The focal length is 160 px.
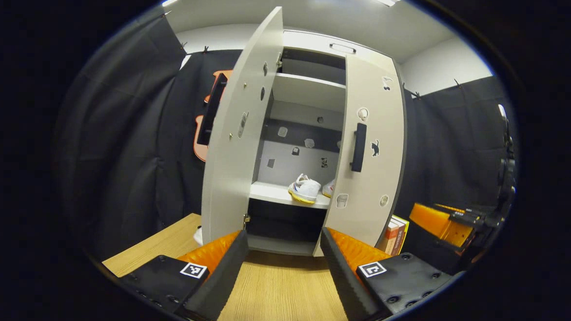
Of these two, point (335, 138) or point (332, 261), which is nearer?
point (332, 261)

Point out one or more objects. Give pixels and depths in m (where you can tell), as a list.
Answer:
- pale wooden tabletop (279, 294)
- tall light-grey shoe cabinet (308, 46): 0.441 m

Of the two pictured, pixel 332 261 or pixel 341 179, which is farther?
pixel 341 179

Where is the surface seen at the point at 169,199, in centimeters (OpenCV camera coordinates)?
(-71.0, 27.2, 73.4)

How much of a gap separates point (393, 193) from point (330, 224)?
0.233 m

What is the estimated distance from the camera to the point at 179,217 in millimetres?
776

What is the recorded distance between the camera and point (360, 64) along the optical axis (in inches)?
15.81

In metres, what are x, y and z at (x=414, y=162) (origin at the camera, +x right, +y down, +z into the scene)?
(0.856, 0.014, 0.777)

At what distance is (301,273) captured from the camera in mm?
401

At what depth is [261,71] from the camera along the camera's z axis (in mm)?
284

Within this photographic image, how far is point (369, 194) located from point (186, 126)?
1004mm

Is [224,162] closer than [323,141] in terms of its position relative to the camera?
Yes

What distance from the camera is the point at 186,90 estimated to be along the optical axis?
0.764 meters

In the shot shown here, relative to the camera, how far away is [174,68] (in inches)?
26.46

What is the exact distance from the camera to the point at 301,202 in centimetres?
42.6

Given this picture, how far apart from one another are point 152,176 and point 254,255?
716 mm

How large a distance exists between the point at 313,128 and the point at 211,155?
1.936ft

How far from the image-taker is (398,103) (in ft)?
1.306
